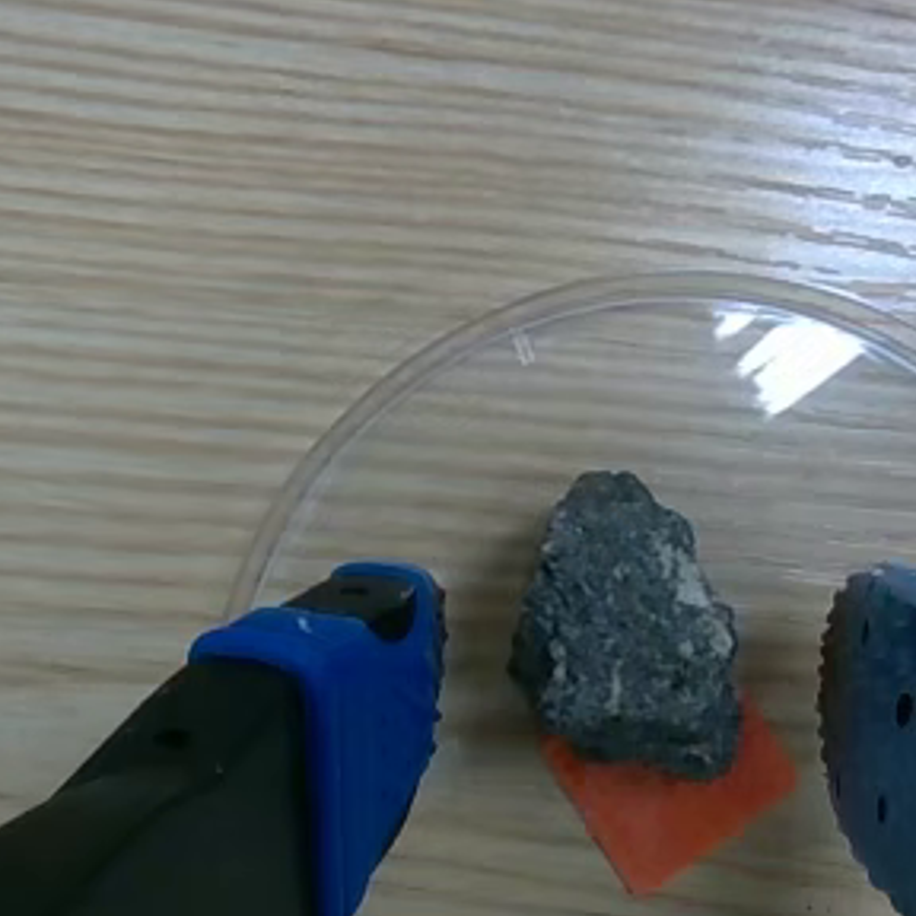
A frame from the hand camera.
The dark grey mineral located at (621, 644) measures 19 millimetres across.
